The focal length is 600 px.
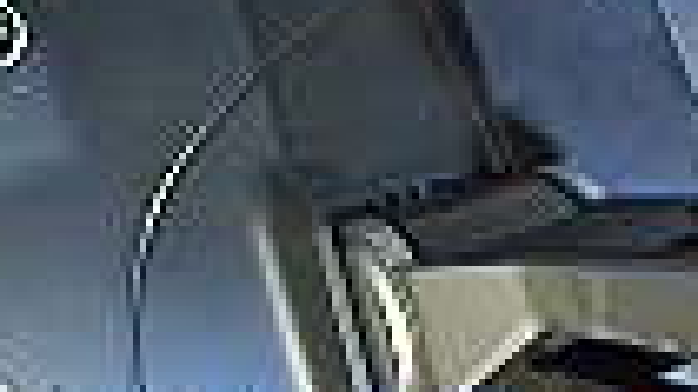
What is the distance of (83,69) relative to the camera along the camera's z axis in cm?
39.2

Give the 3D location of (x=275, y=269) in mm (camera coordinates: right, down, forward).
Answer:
(-49, 49, 402)

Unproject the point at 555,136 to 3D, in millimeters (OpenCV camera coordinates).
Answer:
(176, -51, 513)

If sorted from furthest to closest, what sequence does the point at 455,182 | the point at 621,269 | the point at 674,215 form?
the point at 455,182, the point at 674,215, the point at 621,269

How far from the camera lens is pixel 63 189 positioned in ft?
1.23

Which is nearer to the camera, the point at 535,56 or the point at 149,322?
the point at 149,322

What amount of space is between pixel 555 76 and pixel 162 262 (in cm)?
36.5

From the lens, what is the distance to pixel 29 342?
0.35m

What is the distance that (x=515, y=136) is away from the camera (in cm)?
50.0

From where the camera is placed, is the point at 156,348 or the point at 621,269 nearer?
the point at 621,269

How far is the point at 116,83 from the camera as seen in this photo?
1.308 ft

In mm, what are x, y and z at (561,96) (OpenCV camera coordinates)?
(186, -88, 525)

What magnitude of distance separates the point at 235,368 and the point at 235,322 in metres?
0.03

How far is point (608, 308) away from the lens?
238 mm

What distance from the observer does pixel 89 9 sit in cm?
40.1

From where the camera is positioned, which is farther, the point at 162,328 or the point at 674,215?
the point at 162,328

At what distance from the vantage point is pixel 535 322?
0.894 ft

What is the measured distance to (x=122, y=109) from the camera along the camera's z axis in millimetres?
397

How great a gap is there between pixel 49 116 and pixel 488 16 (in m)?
0.36

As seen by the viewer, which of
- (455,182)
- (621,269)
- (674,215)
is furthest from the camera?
(455,182)

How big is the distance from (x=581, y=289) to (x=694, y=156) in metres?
0.40

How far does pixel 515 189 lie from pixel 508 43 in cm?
17.7

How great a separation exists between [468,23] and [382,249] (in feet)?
0.82
